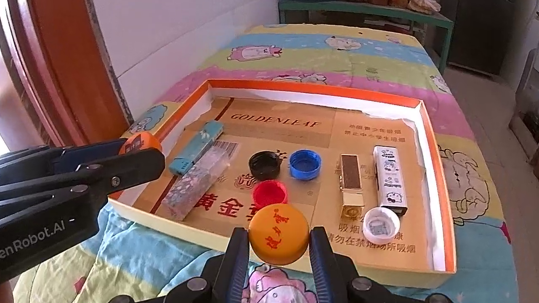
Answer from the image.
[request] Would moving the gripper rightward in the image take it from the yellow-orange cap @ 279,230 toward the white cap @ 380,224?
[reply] yes
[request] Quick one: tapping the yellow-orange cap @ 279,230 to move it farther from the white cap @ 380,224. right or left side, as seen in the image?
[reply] right
